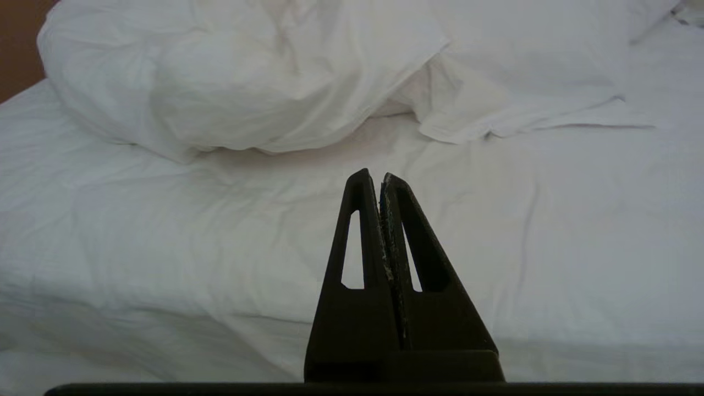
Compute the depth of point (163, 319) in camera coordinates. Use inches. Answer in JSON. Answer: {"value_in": 16.4}
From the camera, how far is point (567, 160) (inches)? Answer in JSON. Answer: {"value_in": 20.8}
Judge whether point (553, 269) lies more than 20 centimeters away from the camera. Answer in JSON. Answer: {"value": true}
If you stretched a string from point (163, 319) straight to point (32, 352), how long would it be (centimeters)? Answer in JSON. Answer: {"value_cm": 31.3}
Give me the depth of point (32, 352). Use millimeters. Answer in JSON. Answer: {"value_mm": 545}
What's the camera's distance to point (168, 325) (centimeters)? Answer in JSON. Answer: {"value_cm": 42.0}
